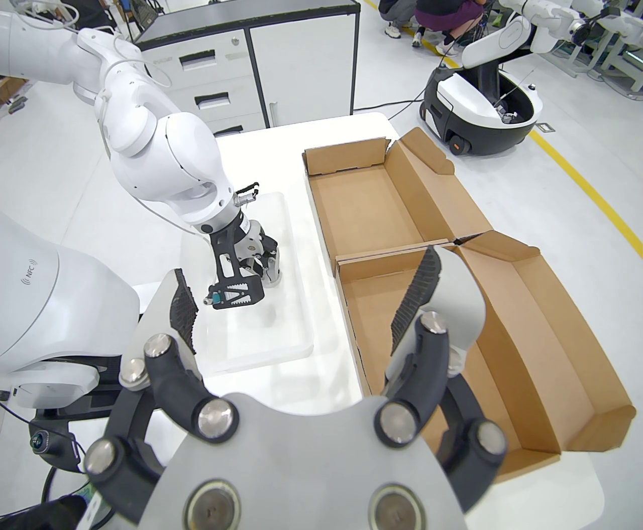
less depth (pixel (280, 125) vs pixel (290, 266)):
pixel (290, 266)
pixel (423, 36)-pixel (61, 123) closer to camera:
pixel (61, 123)
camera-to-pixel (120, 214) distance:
5.0 feet
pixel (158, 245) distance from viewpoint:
4.6 feet
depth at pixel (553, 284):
1.5 feet
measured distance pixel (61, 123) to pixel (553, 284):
12.1 feet
